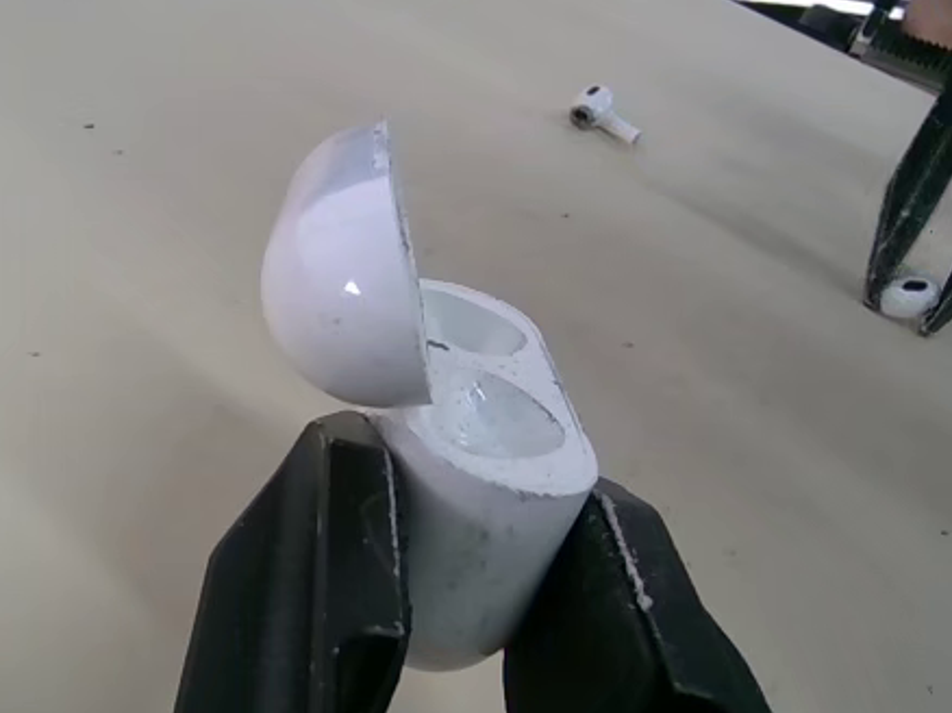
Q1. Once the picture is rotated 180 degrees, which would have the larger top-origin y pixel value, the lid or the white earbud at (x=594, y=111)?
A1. the white earbud

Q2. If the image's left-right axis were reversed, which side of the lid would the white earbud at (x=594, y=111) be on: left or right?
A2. left

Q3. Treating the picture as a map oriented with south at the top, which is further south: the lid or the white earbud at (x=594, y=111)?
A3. the white earbud

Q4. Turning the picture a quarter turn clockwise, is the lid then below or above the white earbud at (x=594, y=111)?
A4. above

